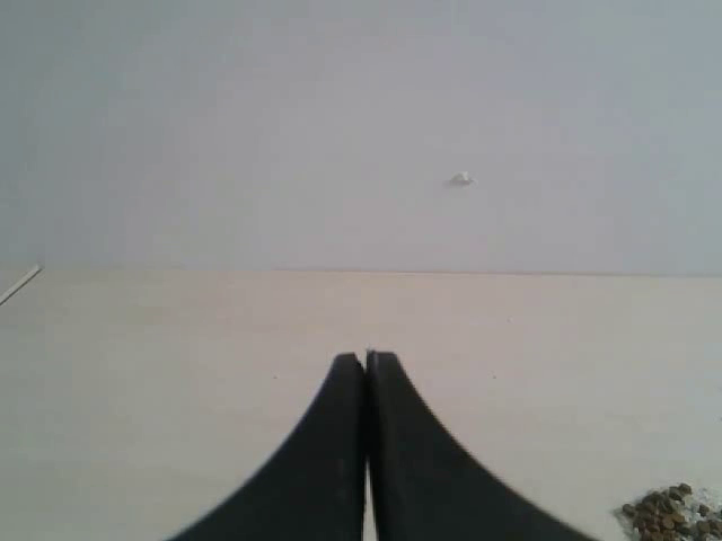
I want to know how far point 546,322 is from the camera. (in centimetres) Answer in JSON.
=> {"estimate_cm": 60.2}
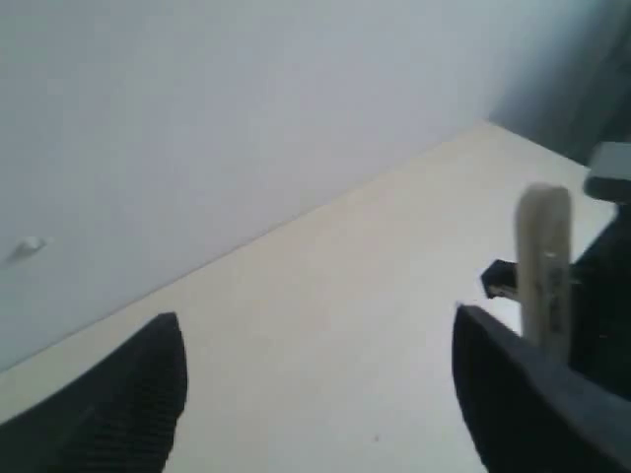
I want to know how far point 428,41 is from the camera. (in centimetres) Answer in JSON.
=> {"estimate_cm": 62.1}
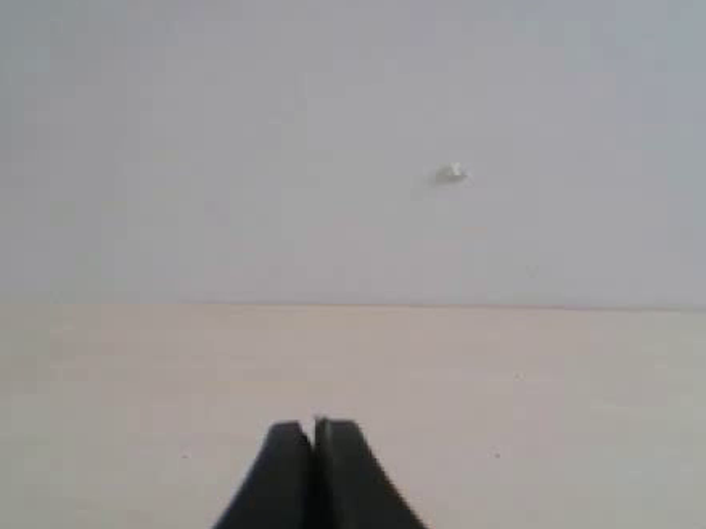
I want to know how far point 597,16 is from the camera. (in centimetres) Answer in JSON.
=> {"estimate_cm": 59.9}
